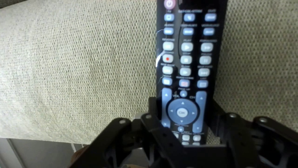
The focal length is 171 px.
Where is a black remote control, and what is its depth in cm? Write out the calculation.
Position in the image: (186, 70)
Opposite edges: (156, 71), (216, 72)
Apparent span = √((216 - 156)² + (72 - 71)²) = 60 px
Actual span ≈ 4.7 cm
Depth = focal length × actual span / apparent span = 171 × 4.7 / 60 = 13.4 cm
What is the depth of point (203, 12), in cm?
11.9
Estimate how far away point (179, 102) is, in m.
0.145
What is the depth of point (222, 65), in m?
0.162
